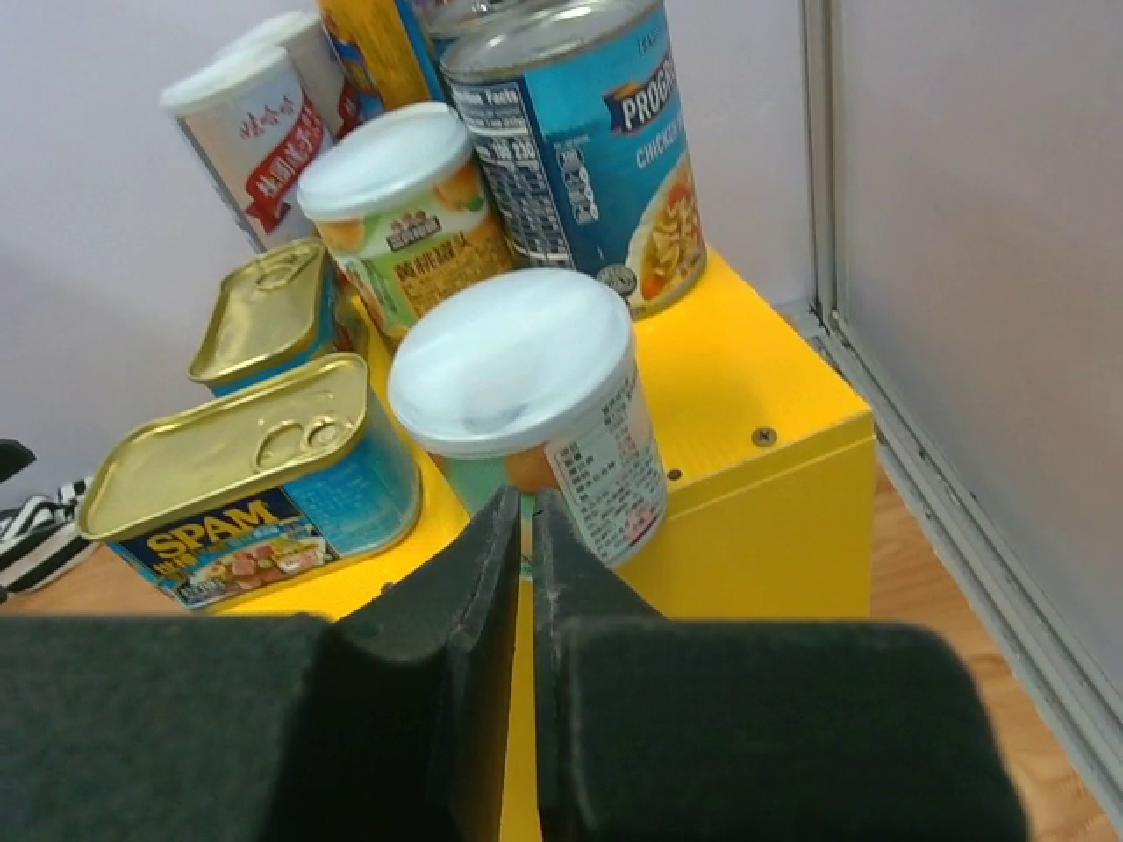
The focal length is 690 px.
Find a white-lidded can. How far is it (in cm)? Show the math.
Position in the image: (243, 113)
Opposite edges: (210, 177), (317, 116)
Apparent size = √((317 − 210)² + (177 − 116)²) = 123 px
True size ≈ 6.0 cm
Depth = focal length × true size ÷ apparent size = 690 × 6.0 ÷ 123 = 33.7 cm
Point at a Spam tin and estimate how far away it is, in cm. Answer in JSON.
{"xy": [283, 478], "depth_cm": 20.7}
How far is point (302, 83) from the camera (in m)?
0.340
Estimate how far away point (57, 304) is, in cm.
75.8
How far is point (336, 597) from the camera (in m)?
0.228
